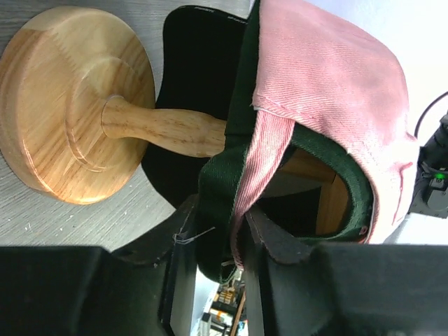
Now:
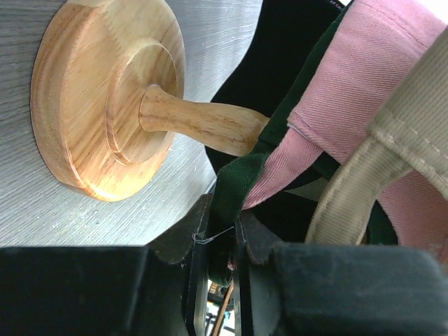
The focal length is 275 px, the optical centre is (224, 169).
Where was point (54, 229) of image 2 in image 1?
[27, 231]
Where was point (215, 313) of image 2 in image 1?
[229, 324]
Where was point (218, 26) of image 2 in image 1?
hidden
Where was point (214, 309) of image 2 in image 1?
[228, 319]
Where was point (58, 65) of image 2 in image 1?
[12, 82]
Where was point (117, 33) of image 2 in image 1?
[71, 52]
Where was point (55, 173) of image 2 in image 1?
[23, 179]
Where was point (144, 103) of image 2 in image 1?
[105, 112]
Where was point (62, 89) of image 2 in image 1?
[17, 103]
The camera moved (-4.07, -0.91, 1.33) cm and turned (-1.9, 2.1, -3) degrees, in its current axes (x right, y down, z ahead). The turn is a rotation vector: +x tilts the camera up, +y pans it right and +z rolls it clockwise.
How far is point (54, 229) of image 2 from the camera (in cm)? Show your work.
Same point in image 1: (27, 231)
Lens distortion: small
With the camera's turn undone = (27, 231) rotated by (1.9, -2.1, 3) degrees = (10, 212)
Parallax in x = 10 − 54 = -44 px
Pixels from centre = 10 − 224 = -214 px
Depth = (focal length × move right − pixels from centre × move ahead) / parallax = (275 × (-4.07) − (-214) × 1.33) / (-44) = (-1119.25 − (-284.62)) / (-44) = -834.63 / (-44) = 19.0 cm
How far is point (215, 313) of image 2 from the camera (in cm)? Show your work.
Same point in image 1: (229, 324)
Lens distortion: small
With the camera's turn undone = (229, 324) rotated by (1.9, -2.1, 3) degrees = (211, 312)
Parallax in x = 211 − 215 = -4 px, too small to triangulate
Depth ≈ 307.0 cm
